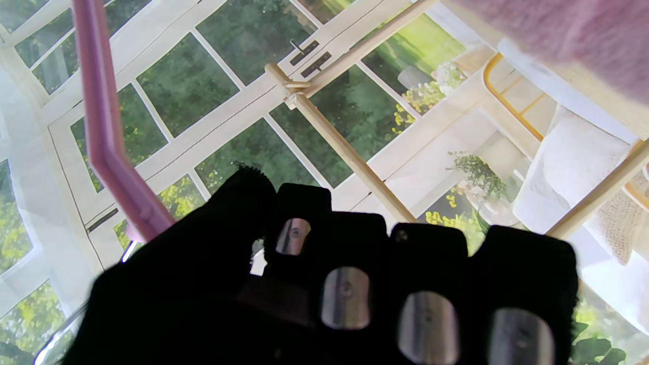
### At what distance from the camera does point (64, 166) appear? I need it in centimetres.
58.3 cm or so.

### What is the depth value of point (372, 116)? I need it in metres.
Roughly 0.539 m from the viewpoint.

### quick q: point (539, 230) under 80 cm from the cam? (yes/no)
yes

